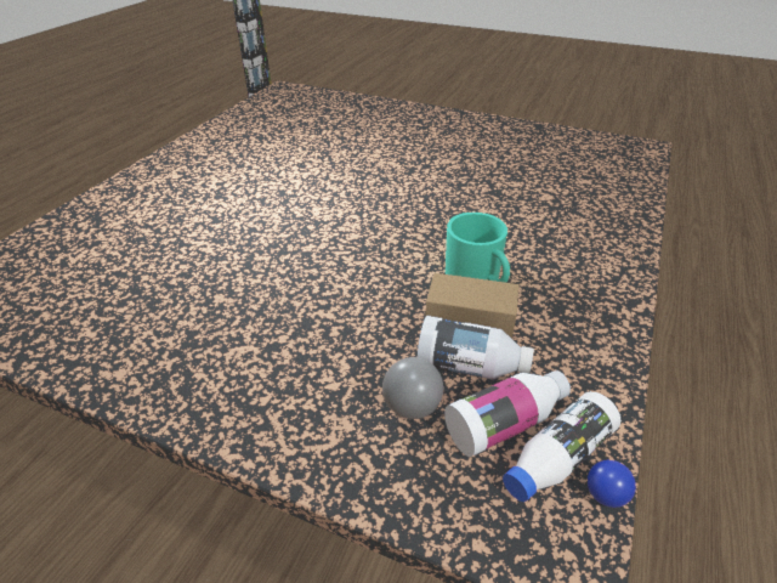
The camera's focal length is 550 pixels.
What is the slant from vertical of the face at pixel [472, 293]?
90 deg.

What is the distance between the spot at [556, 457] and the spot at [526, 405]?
62 mm.

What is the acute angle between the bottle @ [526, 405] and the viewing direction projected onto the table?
62 deg.

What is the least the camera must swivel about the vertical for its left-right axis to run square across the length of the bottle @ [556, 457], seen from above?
50 deg.

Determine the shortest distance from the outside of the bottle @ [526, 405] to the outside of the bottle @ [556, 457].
7 mm.

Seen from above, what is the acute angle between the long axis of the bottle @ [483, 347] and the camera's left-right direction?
16 deg.

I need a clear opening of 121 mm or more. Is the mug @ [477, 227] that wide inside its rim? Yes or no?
No.

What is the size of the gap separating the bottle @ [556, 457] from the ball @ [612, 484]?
10 mm.

